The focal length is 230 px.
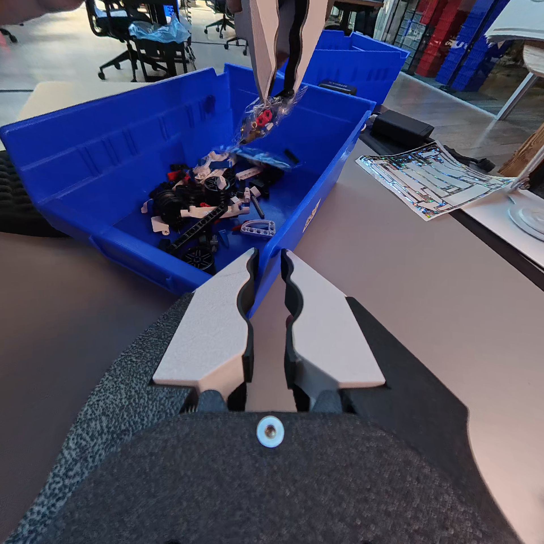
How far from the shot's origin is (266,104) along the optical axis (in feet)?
0.653

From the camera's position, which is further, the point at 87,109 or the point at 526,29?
the point at 526,29

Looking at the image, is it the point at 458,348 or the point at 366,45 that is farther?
the point at 366,45

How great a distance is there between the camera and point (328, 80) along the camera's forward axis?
463 mm

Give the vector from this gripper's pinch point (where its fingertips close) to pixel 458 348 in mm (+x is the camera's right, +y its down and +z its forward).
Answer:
(166, 82, 50)

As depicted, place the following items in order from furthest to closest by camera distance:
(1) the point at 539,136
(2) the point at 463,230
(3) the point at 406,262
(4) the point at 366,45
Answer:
(1) the point at 539,136 > (4) the point at 366,45 > (2) the point at 463,230 > (3) the point at 406,262

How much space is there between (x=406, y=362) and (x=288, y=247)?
0.385ft

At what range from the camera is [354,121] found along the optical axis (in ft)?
0.947

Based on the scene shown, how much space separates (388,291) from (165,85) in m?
0.321

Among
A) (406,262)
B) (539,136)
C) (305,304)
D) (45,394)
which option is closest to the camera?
(305,304)

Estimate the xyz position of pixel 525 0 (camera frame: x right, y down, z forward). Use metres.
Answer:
(0.301, -0.322, 0.271)

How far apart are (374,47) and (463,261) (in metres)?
0.634

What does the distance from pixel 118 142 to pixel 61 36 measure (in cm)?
507.7

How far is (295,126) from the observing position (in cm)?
32.3

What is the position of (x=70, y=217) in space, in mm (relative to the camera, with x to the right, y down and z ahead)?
(-160, -43, 182)

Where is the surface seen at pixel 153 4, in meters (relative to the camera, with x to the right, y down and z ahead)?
(-0.972, -2.183, 1.866)

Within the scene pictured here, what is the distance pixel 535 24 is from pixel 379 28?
5.403 meters

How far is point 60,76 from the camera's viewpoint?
2307 millimetres

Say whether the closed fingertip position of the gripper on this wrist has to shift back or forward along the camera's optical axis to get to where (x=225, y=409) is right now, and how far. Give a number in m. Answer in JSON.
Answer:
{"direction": "back", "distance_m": 0.095}

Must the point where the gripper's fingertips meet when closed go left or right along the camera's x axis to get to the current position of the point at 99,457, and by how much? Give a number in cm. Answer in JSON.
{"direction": "left", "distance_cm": 3.7}

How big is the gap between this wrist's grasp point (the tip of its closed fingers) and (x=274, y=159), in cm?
20.6

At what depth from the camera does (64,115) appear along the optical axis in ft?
0.598

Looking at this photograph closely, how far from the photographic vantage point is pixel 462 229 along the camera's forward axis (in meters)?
0.307

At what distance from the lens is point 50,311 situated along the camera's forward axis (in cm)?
18.8

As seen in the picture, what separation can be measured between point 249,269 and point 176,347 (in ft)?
0.174

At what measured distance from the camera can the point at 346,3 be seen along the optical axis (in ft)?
7.621

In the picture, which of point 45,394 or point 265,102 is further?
point 265,102
